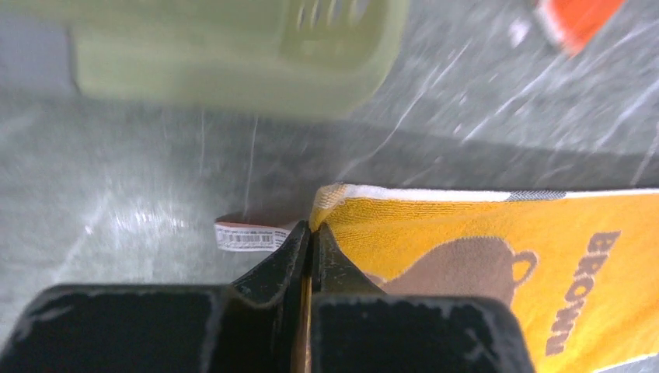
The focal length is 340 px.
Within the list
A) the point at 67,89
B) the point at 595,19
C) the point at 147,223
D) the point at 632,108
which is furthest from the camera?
the point at 632,108

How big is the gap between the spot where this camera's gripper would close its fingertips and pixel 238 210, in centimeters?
4.5

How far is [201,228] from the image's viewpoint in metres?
0.166

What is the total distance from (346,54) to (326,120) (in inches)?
1.28

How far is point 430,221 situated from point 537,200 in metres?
0.084

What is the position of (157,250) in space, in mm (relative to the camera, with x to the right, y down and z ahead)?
(-83, 30, 163)

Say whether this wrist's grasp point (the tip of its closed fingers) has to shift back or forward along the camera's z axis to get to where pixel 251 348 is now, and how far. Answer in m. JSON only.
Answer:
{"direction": "back", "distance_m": 0.103}

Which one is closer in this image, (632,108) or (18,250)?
(18,250)

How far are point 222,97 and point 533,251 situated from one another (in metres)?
0.237

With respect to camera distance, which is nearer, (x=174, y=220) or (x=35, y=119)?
(x=35, y=119)

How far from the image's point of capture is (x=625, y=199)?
0.259 metres

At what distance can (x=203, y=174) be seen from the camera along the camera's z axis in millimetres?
157

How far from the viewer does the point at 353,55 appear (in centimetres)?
16.0

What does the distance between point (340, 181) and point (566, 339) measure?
287mm

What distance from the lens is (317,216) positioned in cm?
17.2

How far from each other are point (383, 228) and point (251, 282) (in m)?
0.122

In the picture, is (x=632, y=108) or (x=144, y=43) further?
(x=632, y=108)

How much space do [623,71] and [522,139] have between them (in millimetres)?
88

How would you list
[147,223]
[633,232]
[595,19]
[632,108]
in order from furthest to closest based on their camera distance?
[633,232], [632,108], [595,19], [147,223]

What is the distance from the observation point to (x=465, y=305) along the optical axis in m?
0.033

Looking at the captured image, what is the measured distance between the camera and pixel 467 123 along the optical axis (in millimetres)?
197

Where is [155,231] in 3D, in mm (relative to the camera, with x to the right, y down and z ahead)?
(-82, 20, 159)

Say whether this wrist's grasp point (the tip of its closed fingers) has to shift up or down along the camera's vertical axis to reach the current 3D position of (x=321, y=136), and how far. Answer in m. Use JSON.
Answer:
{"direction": "up", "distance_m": 0.044}

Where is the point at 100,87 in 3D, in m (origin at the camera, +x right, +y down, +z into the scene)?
(-0.090, -0.040, 0.131)

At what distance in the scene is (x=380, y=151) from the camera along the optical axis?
18.4 centimetres

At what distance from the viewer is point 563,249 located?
10.06 inches

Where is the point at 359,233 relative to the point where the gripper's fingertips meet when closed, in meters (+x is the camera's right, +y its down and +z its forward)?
(0.023, 0.008, 0.038)
